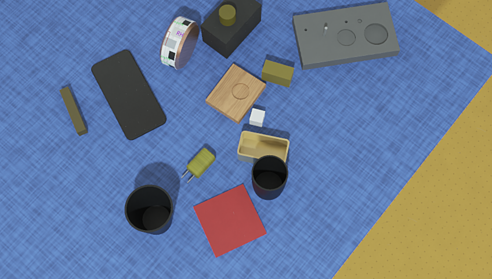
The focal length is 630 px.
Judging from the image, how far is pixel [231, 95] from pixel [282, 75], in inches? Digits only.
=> 3.6
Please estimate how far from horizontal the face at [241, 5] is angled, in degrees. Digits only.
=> 0
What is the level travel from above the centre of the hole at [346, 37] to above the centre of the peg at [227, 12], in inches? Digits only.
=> 8.0
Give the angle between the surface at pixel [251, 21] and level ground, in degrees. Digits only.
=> 90
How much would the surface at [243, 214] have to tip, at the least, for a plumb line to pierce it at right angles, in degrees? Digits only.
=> 0
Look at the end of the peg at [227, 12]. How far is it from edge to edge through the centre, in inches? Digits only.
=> 1.1
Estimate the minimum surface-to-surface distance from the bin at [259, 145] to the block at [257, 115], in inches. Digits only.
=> 0.9
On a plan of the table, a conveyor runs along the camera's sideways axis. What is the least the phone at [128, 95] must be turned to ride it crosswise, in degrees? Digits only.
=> 29
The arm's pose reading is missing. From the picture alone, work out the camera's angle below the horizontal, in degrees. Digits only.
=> 72
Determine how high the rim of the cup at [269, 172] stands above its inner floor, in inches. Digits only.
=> 3.0
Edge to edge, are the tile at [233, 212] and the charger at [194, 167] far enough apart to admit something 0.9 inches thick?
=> Yep.
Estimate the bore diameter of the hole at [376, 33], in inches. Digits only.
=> 1.6
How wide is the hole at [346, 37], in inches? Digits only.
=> 1.3
